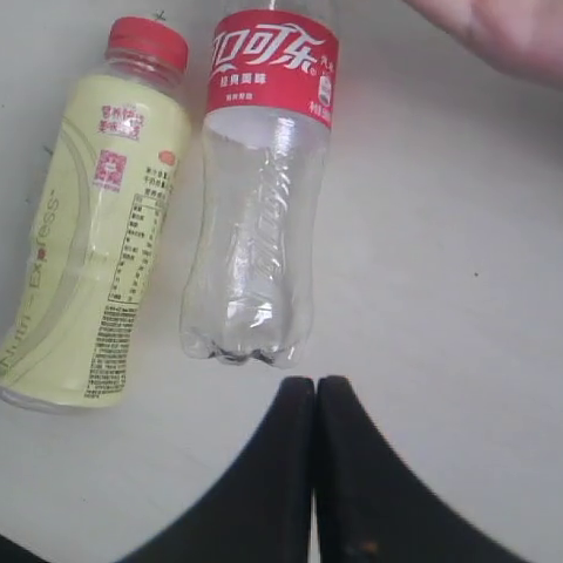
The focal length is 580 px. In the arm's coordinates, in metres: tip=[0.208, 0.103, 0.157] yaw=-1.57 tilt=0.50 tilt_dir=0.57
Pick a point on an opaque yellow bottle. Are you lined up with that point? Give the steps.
Opaque yellow bottle: at (122, 141)
Spot straight below the gripper: (403, 345)
Offset right in the picture ≈ -0.128 m
Offset up in the picture ≈ 0.095 m
Picture right, in the arm's axes = (cos(yaw), sin(yaw)) = (cos(-1.57), sin(-1.57)) = (0.001, -1.000)
Picture up, in the arm's axes = (-sin(yaw), cos(yaw)) = (1.000, 0.001)
Move = offset right · picture right + offset up · picture up = -0.128 · (0.001, -1.000) + 0.095 · (1.000, 0.001) = (0.095, 0.128) m
Target = tip + move = (0.208, 0.103) + (0.095, 0.128) = (0.303, 0.231) m
Distance to move = √(0.095² + 0.128²) = 0.159 m
Lined up (within 0.02 m)? 0.159 ≥ 0.02, so no
